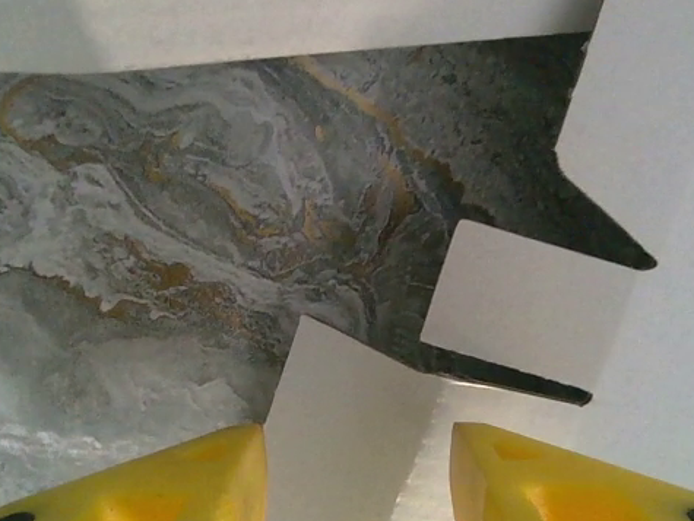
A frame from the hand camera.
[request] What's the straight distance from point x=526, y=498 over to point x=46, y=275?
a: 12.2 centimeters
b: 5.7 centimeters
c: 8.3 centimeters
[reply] c
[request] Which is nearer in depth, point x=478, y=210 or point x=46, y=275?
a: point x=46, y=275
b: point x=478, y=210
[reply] a
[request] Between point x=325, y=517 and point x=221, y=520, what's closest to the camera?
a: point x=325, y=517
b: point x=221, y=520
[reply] b
